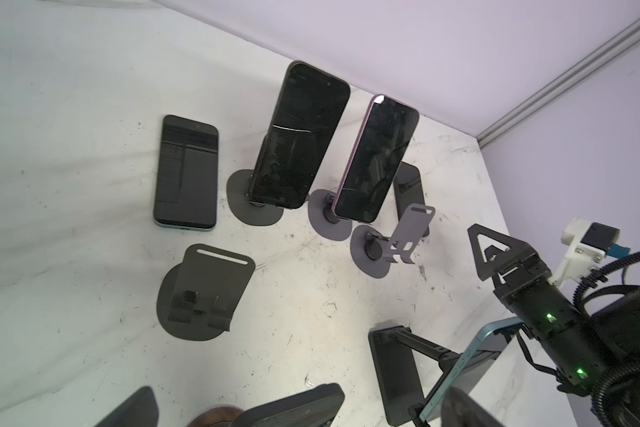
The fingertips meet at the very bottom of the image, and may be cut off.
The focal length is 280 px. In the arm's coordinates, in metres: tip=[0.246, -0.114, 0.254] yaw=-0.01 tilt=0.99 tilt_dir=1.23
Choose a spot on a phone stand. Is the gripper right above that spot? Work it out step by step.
Phone stand: at (204, 285)
Spot straight below the gripper: (192, 396)
Offset right in the picture ~ -0.014 m, after correcting for the viewing angle (in raw pixels, the point is right of the landing spot)
Offset up in the picture ~ 0.083 m
Picture right, in the arm's axes = (cos(yaw), sin(yaw)) = (cos(-0.01), sin(-0.01)) = (1.000, -0.010)
Picture up, in the arm's axes = (-sin(yaw), cos(yaw)) = (0.010, 1.000)
Move = offset right * picture right + offset up * picture up = -0.014 * (1.000, -0.010) + 0.083 * (0.010, 1.000) = (-0.013, 0.083) m
New position = tip + move = (0.246, -0.114) + (-0.013, 0.083) = (0.233, -0.031) m
Distance to move = sqrt((-0.013)**2 + 0.083**2) = 0.084 m
Lined up (within 0.02 m)? 0.084 >= 0.02, so no
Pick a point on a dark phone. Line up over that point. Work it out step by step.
Dark phone: at (392, 118)
Spot straight below the gripper: (192, 396)
Offset right in the picture ~ 0.164 m
Offset up in the picture ~ 0.279 m
Picture right, in the arm's axes = (cos(yaw), sin(yaw)) = (cos(-0.01), sin(-0.01)) = (1.000, -0.010)
Picture up, in the arm's axes = (-sin(yaw), cos(yaw)) = (0.010, 1.000)
Move = offset right * picture right + offset up * picture up = 0.164 * (1.000, -0.010) + 0.279 * (0.010, 1.000) = (0.167, 0.277) m
New position = tip + move = (0.246, -0.114) + (0.167, 0.277) = (0.413, 0.163) m
Distance to move = sqrt(0.167**2 + 0.277**2) = 0.323 m
Already lined up (within 0.02 m)? 0.323 >= 0.02, so no
